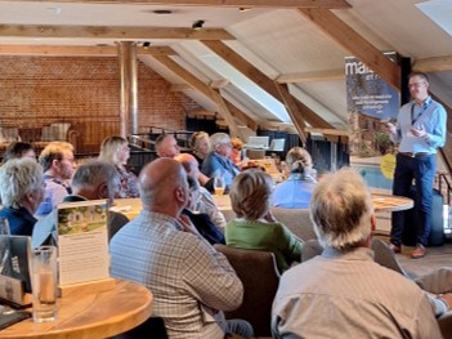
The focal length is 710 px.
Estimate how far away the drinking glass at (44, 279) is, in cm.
204.1
